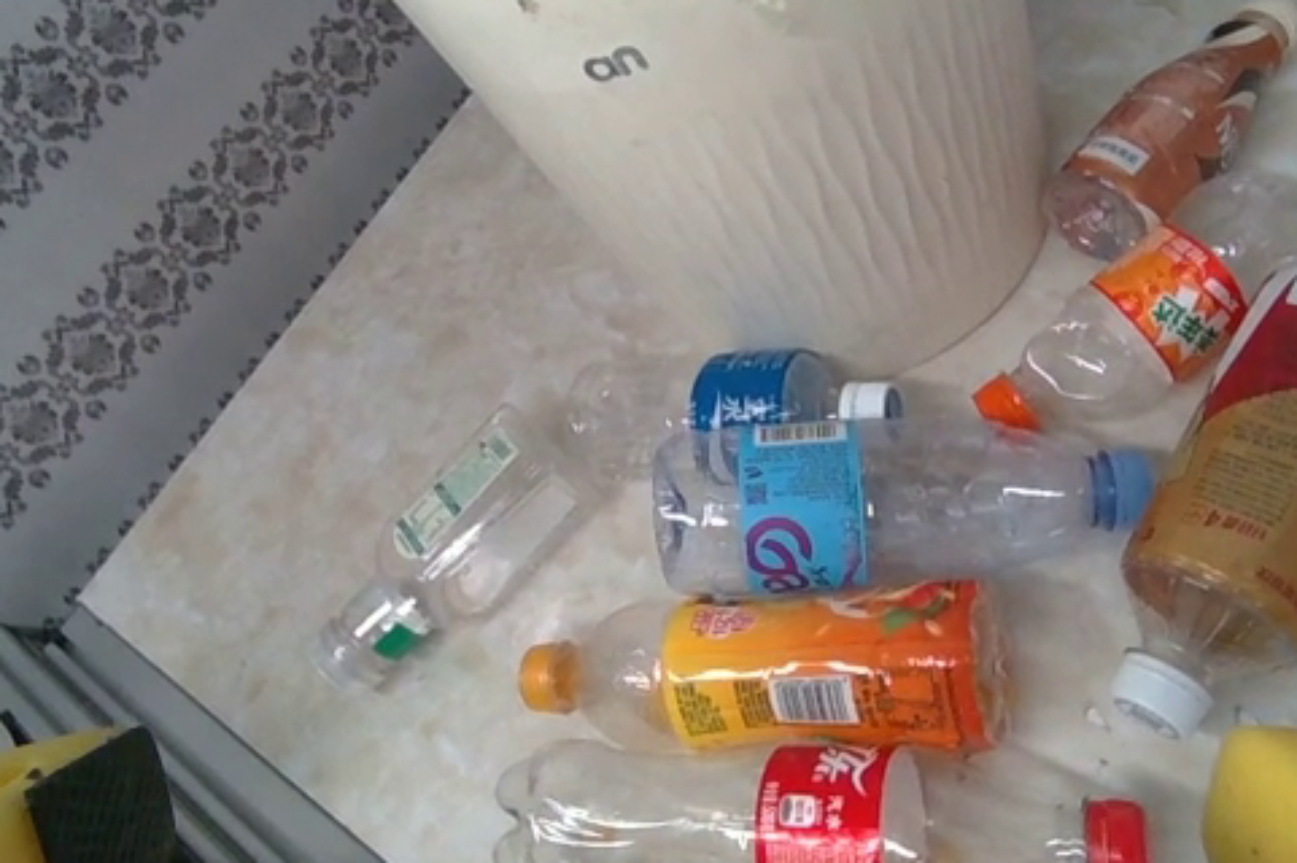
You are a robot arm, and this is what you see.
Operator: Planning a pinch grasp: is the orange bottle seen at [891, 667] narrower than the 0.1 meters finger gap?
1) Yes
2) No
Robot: 1
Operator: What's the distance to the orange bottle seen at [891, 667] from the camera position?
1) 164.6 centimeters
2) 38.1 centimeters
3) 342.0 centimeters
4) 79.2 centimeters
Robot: 2
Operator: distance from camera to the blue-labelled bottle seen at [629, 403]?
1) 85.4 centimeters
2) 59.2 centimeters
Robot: 2
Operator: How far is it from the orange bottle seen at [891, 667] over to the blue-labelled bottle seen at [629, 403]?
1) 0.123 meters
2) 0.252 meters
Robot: 2
